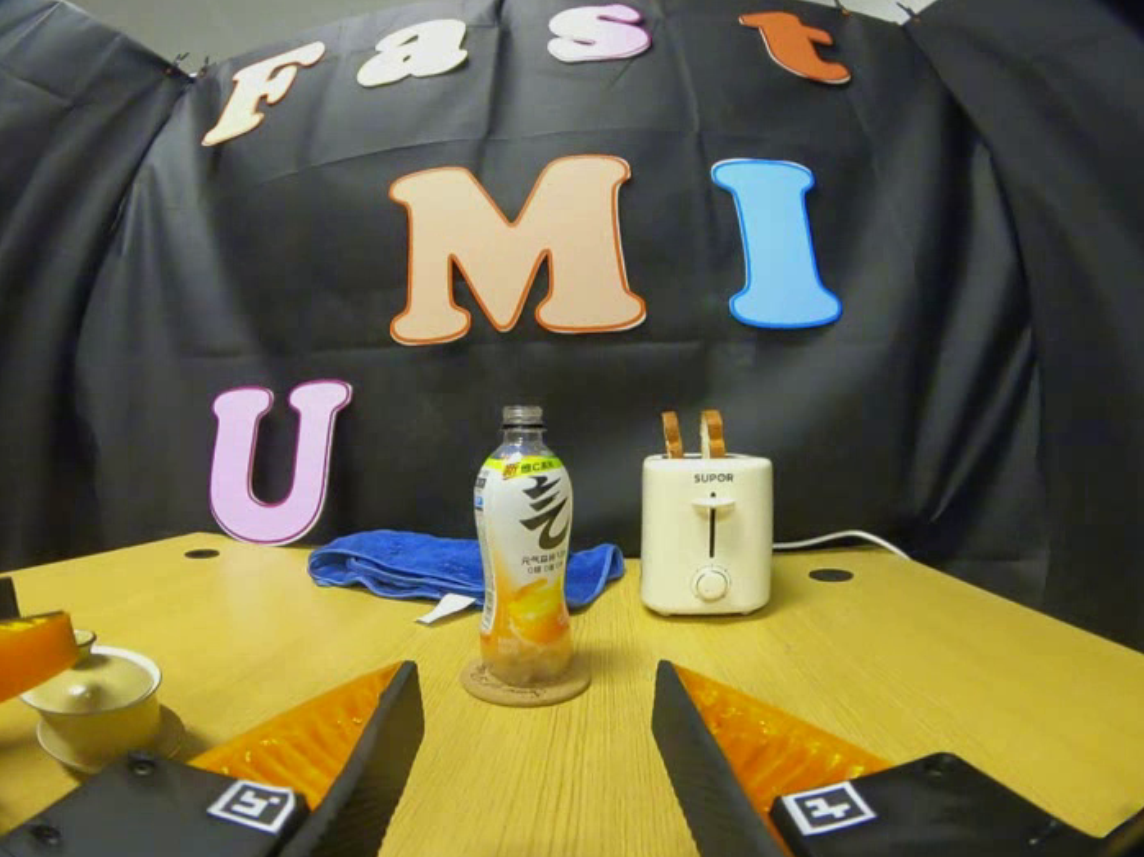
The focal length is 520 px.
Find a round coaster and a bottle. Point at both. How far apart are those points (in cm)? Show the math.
Round coaster: at (515, 697), depth ≈ 32.3 cm
Bottle: at (522, 484), depth ≈ 32.1 cm
Offset in the image plane ≈ 17.0 cm
Depth offset = 32.3 − 32.1 = 0.2 cm
Distance = √(offset in the image plane² + depth offset²) = √(17.0² + 0.2²) = 17.0 cm
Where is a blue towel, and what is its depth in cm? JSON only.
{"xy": [405, 566], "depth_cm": 59.1}
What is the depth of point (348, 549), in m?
0.641
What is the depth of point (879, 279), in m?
0.610
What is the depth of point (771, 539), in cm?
45.4
